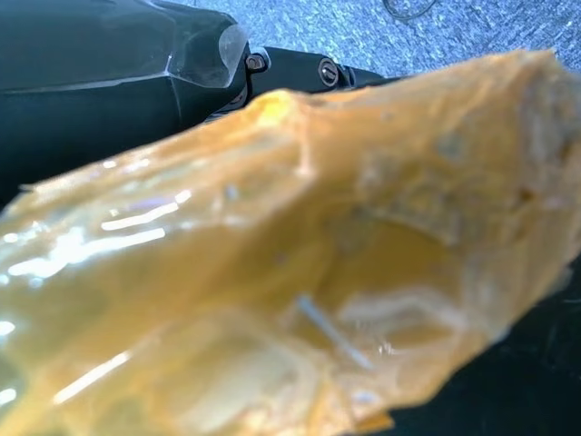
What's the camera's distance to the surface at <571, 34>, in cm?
53.4 centimeters
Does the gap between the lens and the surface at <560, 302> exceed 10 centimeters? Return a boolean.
False
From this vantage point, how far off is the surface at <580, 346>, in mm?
52 millimeters
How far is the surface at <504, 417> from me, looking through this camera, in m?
0.050 meters
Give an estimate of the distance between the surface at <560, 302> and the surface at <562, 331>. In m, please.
0.004 meters
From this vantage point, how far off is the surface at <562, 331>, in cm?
5.3 centimeters
